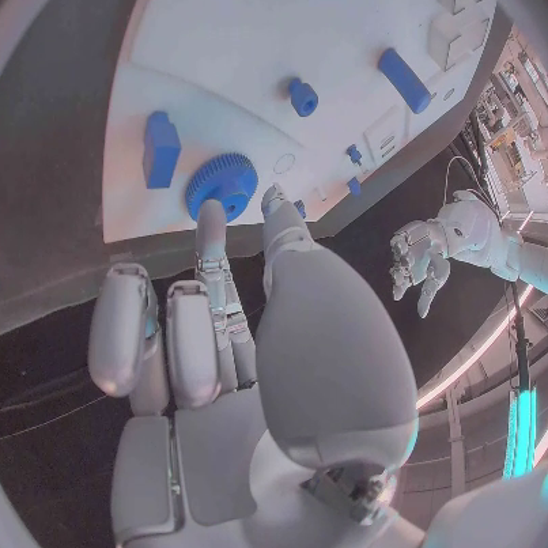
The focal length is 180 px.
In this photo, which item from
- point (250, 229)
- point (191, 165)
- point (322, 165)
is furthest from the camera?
point (250, 229)

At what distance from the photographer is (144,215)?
4.53 inches

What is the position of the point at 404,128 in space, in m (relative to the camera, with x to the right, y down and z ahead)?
(0.187, -0.167, 0.192)

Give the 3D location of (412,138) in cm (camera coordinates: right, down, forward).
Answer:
(25.3, -20.0, 24.4)

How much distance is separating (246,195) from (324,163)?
0.385 ft

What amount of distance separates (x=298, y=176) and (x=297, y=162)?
1.03 inches

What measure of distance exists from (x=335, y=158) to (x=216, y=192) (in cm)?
15.4

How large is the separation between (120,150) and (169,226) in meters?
0.084

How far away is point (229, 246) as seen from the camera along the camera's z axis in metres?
0.280

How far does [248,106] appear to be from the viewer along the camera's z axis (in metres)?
0.081

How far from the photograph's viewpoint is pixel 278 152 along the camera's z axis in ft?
0.484

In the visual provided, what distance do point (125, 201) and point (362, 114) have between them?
21.2 cm

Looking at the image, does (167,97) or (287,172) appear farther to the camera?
(287,172)

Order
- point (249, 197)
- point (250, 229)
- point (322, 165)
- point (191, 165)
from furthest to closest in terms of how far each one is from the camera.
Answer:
point (250, 229) > point (322, 165) > point (249, 197) > point (191, 165)

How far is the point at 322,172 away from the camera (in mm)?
219

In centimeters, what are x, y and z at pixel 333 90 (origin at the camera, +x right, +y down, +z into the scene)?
(4.0, -9.7, 9.4)

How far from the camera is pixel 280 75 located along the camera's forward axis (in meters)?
0.072

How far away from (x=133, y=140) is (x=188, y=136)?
0.032m

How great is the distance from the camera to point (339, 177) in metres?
0.260

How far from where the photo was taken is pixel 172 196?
12.0cm

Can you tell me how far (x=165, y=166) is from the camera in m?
0.068

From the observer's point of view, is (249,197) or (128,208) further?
(249,197)

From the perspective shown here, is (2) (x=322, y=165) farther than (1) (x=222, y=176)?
Yes
